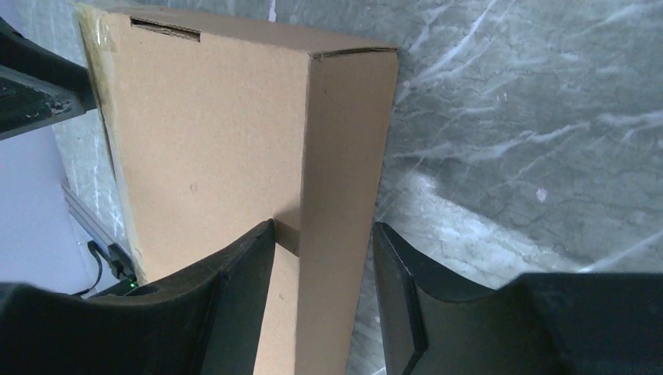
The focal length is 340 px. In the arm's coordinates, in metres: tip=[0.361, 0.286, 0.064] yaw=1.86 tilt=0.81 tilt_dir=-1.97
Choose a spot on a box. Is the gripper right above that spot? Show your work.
Box: at (245, 101)
Where the gripper would land: (324, 228)
Offset right in the picture ≈ -0.025 m
Offset up in the picture ≈ 0.054 m
Picture right, in the arm's axes = (cos(yaw), sin(yaw)) = (cos(1.86), sin(1.86)) = (-0.285, 0.958)
Picture up, in the arm's axes = (-sin(yaw), cos(yaw)) = (-0.958, -0.285)
Move = offset right × picture right + offset up × picture up = -0.025 × (-0.285, 0.958) + 0.054 × (-0.958, -0.285) = (-0.045, -0.039) m
Goal = tip + move = (0.361, 0.286) + (-0.045, -0.039) = (0.316, 0.247) m
Distance to move = √((-0.045)² + (-0.039)²) = 0.060 m
Lined up (within 0.02 m)? 0.060 ≥ 0.02, so no
